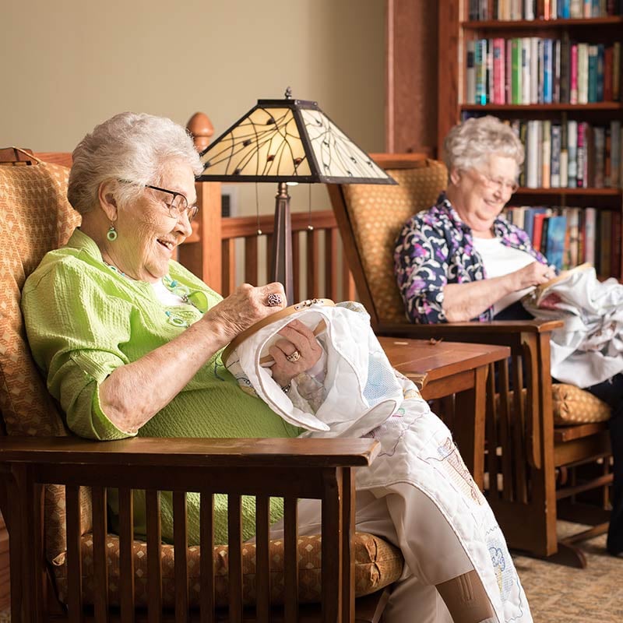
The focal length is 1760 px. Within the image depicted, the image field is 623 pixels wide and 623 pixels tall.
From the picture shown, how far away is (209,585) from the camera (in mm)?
2655

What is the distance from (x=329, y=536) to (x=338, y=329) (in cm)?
53

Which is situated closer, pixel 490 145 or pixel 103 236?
pixel 103 236

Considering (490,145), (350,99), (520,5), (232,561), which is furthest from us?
(350,99)

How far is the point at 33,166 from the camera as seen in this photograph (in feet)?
10.7

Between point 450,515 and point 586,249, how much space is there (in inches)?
179

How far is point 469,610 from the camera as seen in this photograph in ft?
9.07

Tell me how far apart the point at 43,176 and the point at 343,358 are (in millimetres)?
723

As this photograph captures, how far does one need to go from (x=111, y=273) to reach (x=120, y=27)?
17.2 ft

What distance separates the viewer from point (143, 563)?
2.80 m

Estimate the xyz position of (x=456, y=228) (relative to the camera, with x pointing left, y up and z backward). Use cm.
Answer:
(-44, 25, -532)

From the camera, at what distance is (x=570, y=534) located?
5331 mm

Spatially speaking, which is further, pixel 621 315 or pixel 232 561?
pixel 621 315

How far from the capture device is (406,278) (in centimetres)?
510

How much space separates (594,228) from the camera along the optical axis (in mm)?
7195

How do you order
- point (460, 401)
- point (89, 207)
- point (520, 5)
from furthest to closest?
point (520, 5)
point (460, 401)
point (89, 207)

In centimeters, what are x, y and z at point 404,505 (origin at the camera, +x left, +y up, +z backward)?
(-15, -31, -282)

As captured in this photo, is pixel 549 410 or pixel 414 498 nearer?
pixel 414 498

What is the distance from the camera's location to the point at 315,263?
6.29 meters

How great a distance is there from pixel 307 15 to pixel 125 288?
5.68m

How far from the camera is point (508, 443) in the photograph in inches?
194

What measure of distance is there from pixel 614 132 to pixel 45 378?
460 centimetres

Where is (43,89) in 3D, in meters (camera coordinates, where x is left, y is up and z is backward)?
(1.22, 1.01, -8.03)
